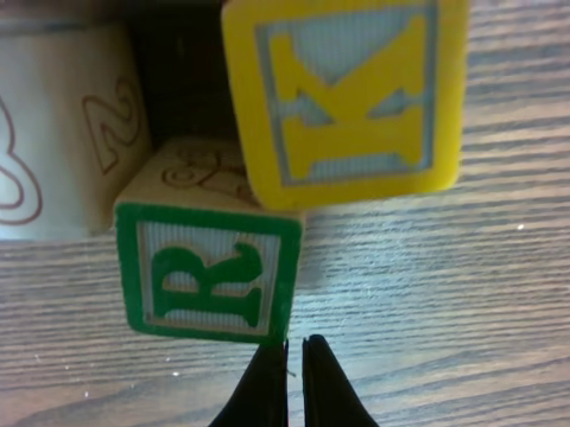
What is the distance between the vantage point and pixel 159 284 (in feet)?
0.22

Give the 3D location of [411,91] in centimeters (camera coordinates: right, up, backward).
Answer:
(1.7, 1.6, -5.0)

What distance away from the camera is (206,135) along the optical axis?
8.5 cm

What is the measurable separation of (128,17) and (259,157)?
43 mm

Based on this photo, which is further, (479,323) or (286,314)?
(479,323)

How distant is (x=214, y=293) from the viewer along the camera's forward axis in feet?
0.23

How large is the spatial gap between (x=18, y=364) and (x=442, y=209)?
13.6cm

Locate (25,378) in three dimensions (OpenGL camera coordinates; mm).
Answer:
(-84, -54, -128)

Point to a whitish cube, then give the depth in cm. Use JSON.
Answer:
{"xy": [25, 132], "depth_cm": 5.4}

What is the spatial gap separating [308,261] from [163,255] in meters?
0.05

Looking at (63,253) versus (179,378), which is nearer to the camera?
(63,253)

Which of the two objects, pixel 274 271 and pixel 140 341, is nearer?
pixel 274 271

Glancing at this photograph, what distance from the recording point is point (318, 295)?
0.11 metres

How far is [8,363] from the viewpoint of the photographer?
4.91 inches

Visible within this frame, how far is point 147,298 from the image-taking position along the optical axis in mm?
69

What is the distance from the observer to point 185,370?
12.6 centimetres

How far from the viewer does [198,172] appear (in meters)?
0.07

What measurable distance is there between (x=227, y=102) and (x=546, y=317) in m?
0.11
